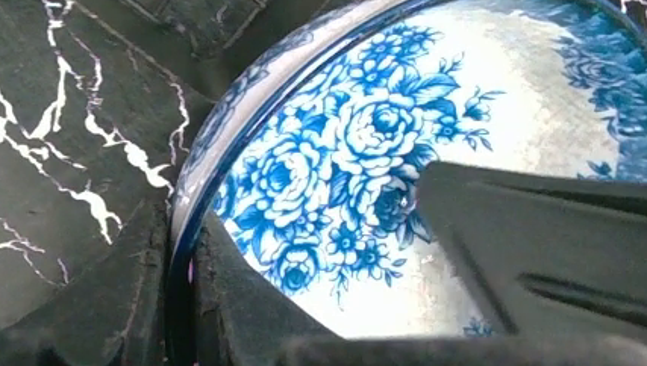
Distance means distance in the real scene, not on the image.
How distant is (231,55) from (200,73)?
16 millimetres

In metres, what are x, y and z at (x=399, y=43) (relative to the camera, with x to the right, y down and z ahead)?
(0.017, -0.033, 0.161)

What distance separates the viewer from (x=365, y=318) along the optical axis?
194 millimetres

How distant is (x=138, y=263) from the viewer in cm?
10.1

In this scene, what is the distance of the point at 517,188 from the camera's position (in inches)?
6.27

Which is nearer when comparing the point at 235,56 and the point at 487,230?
the point at 487,230

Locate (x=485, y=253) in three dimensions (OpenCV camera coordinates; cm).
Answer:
(3.5, 1.5, 15.9)

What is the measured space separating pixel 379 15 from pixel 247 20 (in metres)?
0.175

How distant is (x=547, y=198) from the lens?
157mm

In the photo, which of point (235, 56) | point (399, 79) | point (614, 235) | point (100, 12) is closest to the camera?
point (614, 235)

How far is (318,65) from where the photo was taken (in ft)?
0.401

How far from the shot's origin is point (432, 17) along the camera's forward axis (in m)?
0.159

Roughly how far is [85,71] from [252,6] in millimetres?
81

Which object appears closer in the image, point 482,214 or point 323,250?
point 482,214

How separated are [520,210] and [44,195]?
0.231 m

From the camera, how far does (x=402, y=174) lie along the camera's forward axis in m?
0.186

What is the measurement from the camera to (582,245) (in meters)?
0.151

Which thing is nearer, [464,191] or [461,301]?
[464,191]

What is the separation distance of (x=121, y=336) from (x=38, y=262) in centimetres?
27.9

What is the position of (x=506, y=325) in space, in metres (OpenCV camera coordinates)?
(0.038, 0.030, 0.153)

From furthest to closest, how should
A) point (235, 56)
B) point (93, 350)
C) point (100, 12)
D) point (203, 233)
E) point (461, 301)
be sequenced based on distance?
1. point (235, 56)
2. point (100, 12)
3. point (461, 301)
4. point (203, 233)
5. point (93, 350)

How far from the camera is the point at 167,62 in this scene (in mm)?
290
